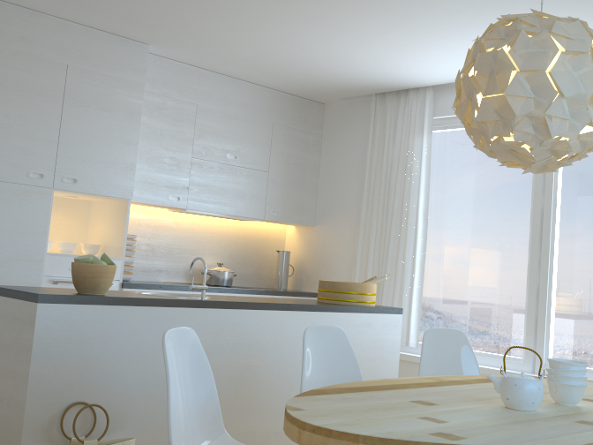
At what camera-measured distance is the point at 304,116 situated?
23.3 feet

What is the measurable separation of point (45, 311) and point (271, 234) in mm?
4041

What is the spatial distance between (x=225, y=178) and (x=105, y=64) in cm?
144

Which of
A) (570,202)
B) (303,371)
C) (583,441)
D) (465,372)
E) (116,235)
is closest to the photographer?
(583,441)

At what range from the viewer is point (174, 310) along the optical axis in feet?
12.7

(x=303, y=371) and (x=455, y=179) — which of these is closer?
(x=303, y=371)

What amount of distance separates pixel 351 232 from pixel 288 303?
2.53 metres

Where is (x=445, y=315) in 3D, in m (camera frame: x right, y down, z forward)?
(1.17, 0.73, 6.13)

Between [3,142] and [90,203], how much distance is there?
1.13 meters

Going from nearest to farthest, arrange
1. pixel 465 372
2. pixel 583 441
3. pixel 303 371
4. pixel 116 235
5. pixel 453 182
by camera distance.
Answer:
1. pixel 583 441
2. pixel 303 371
3. pixel 465 372
4. pixel 116 235
5. pixel 453 182

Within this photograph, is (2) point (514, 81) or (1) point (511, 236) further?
(1) point (511, 236)

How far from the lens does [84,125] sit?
5.48m

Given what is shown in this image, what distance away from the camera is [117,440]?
3.63m

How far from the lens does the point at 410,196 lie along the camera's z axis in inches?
247

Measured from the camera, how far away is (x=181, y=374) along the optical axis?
283cm

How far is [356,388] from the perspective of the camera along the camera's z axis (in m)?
2.88

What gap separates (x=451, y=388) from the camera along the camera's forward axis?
3.07 m

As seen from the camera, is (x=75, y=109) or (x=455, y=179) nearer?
(x=75, y=109)

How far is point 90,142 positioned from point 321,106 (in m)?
2.47

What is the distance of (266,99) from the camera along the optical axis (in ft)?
22.4

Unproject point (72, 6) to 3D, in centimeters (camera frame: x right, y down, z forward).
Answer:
(-144, -139, 508)

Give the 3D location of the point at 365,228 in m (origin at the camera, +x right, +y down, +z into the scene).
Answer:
(0.59, 0.05, 6.65)

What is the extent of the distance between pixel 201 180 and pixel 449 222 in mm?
2029
